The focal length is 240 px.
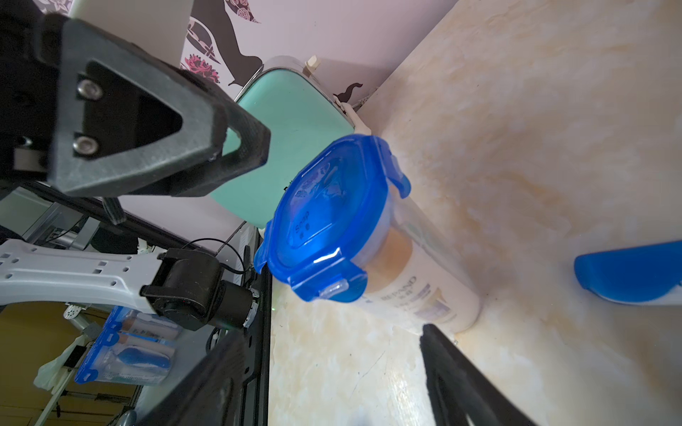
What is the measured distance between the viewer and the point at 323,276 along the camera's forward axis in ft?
0.353

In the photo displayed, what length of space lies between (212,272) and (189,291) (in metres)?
0.039

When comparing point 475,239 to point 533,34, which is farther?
point 533,34

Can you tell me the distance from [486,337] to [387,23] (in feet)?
1.741

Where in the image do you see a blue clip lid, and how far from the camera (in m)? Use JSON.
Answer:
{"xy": [332, 210], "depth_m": 0.116}

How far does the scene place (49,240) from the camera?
0.661 meters

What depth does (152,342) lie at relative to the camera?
1.764ft

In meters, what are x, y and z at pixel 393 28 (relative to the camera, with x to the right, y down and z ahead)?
(0.125, -0.336, 0.488)

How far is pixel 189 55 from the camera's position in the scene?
465 mm

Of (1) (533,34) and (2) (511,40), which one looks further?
(2) (511,40)

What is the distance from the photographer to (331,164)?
0.137 m

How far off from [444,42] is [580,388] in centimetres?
43.3

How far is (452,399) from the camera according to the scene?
0.075m

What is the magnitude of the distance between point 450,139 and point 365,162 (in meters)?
0.213

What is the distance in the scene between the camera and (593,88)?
0.196 meters

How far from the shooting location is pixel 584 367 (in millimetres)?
131

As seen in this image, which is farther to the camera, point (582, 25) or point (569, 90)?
point (582, 25)

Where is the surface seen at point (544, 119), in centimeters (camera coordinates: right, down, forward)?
(19.0, -7.1, 21.3)
